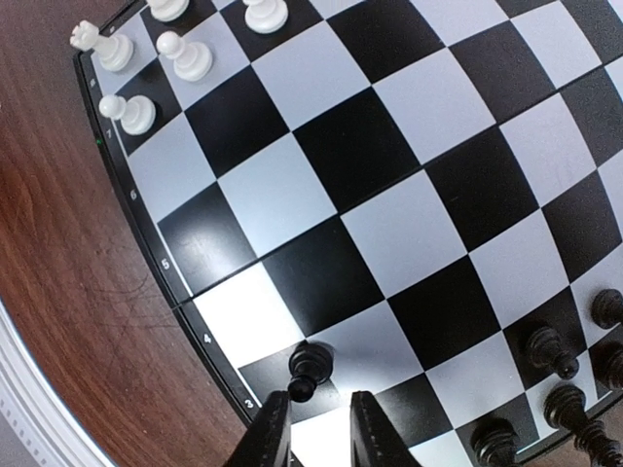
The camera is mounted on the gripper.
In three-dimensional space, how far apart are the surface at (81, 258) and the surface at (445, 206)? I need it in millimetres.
About 175 mm.

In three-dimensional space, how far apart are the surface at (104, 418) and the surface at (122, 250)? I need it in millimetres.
About 116 mm.

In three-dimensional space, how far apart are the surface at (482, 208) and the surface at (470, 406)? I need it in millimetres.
About 74 mm.

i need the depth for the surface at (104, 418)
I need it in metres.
About 0.15 m.

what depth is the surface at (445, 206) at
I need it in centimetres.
About 10 cm.

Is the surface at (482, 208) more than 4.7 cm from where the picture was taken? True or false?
True.

